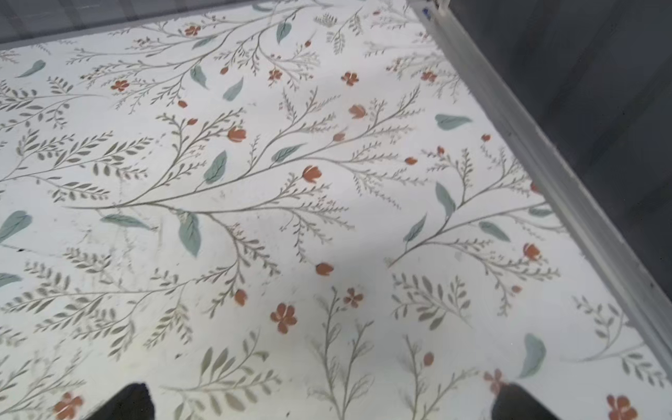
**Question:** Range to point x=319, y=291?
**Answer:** 23.2 cm

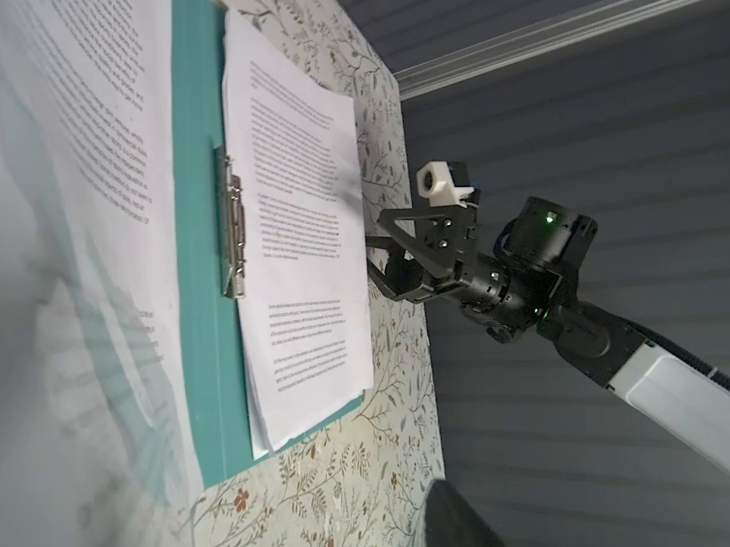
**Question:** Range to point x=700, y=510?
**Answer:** 73.9 cm

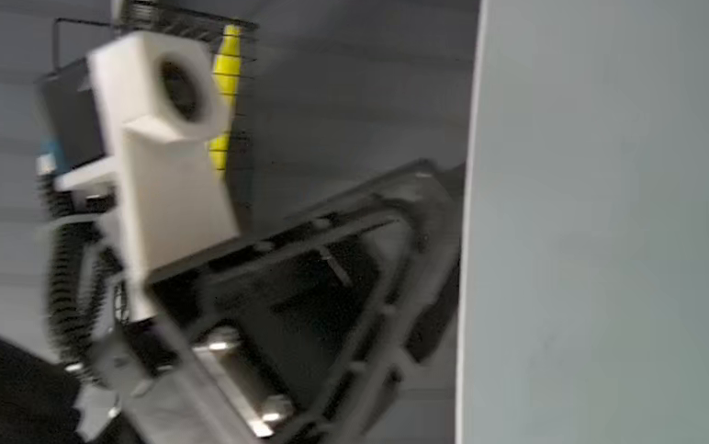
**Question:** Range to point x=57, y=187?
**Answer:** 22.6 cm

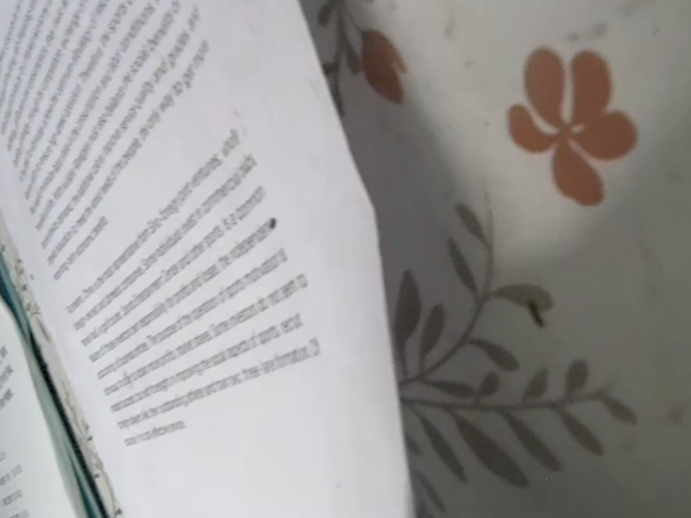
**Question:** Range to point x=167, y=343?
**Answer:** 17.9 cm

